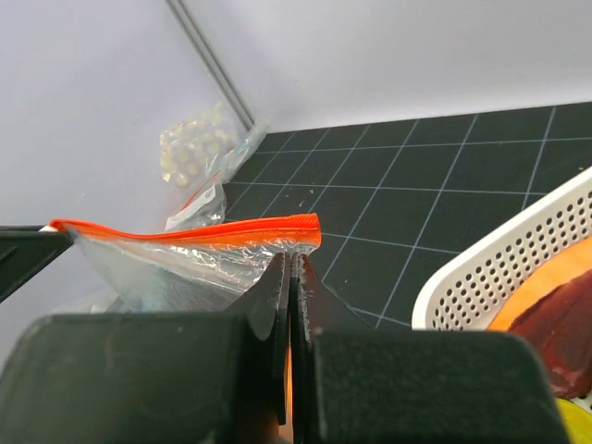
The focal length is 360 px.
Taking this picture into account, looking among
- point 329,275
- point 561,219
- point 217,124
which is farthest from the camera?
point 217,124

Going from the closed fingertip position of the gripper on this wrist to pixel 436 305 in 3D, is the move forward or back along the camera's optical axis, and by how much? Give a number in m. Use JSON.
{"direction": "forward", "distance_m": 0.171}

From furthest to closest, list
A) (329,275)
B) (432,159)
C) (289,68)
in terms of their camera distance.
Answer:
(289,68), (432,159), (329,275)

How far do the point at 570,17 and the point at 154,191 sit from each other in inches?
30.79

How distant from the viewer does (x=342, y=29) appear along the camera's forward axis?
0.650 metres

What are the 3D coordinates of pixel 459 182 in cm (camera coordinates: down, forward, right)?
(-5.5, 51.7, 23.2)

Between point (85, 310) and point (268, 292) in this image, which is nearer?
point (268, 292)

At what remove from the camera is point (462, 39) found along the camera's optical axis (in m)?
0.557

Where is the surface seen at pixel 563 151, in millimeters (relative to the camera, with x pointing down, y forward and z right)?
(-92, 470, 350)

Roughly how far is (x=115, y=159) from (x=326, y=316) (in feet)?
2.535

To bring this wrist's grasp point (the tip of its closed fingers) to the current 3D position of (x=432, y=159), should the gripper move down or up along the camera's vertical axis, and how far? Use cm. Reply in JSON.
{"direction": "up", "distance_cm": 11.7}

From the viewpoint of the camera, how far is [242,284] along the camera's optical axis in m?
0.175

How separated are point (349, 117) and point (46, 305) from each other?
705mm

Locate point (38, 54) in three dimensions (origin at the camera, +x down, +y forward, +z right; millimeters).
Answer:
(-294, 629, -454)

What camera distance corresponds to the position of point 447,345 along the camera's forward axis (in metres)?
0.033

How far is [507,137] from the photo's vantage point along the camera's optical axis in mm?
537

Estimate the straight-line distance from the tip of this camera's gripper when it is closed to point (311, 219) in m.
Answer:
0.021

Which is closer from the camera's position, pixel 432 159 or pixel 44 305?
pixel 432 159

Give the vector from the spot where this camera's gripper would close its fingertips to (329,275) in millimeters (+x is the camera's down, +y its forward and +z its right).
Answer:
(57, 354, 48)

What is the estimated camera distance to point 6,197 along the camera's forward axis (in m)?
0.613

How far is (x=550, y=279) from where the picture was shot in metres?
0.332

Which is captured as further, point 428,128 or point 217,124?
point 217,124

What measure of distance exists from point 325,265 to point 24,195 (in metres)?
0.543

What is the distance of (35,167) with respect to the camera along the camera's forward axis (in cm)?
64.0

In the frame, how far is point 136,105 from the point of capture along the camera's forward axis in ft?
2.499

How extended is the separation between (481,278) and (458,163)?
259 millimetres

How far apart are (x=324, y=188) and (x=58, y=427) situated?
63.8cm
